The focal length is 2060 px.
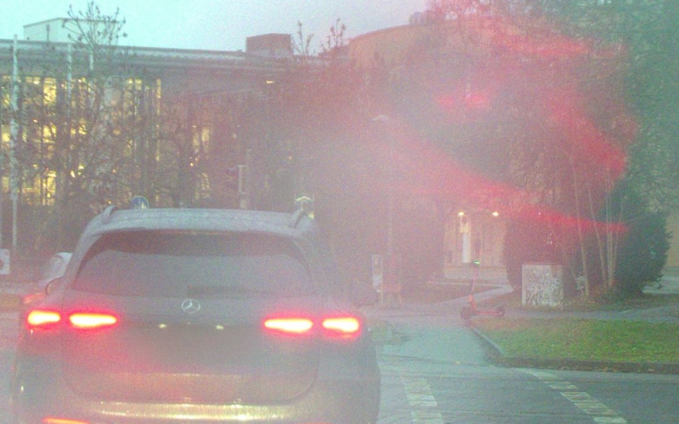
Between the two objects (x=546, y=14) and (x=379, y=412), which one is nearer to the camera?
(x=379, y=412)

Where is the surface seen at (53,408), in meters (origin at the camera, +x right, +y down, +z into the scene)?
(-1.32, 0.90, 9.49)

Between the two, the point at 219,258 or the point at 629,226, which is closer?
the point at 219,258

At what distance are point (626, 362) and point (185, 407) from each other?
18603mm

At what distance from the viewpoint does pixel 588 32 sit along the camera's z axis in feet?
95.7

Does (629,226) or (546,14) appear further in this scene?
(629,226)

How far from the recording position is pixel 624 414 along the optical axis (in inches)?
689

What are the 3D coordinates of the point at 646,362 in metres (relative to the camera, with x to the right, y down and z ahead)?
(4.02, 1.96, 27.26)

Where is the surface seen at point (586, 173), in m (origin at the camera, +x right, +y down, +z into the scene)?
(6.52, -0.99, 54.87)

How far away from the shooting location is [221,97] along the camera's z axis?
9592mm

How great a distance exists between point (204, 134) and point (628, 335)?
21627mm

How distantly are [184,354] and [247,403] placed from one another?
37 centimetres

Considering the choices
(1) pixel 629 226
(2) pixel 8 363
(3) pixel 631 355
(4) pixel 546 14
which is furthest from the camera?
(1) pixel 629 226

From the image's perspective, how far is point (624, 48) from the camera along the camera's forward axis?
110ft

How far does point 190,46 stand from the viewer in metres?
9.66

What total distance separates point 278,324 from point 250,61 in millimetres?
1226

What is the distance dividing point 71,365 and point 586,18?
857 inches

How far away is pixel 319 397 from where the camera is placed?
9562mm

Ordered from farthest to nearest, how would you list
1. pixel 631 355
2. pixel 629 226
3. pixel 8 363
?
pixel 629 226 > pixel 631 355 > pixel 8 363

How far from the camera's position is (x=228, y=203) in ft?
31.5

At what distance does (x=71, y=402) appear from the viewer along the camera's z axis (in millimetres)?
9559

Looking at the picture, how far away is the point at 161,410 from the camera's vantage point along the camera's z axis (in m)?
9.56

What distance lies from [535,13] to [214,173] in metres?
22.0
